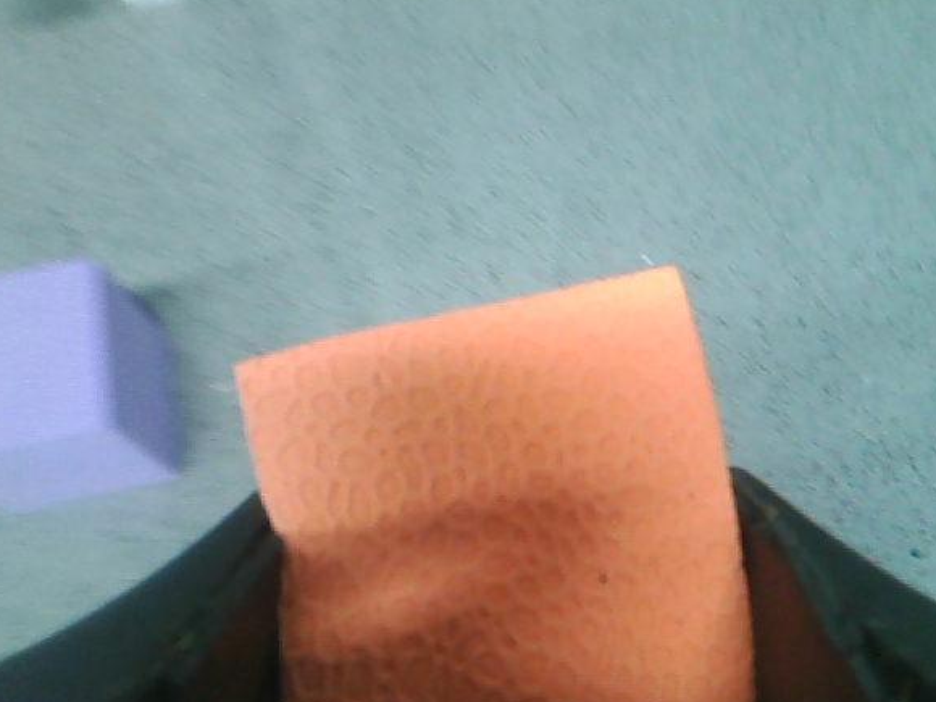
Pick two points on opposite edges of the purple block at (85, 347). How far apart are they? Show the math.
True span ≈ 8.4 cm
Endpoints: (85, 262), (85, 496)
Apparent span = 496 - 262 = 234 px
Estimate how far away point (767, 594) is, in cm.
8.9
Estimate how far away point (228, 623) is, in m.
0.076
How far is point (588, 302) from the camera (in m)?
0.099
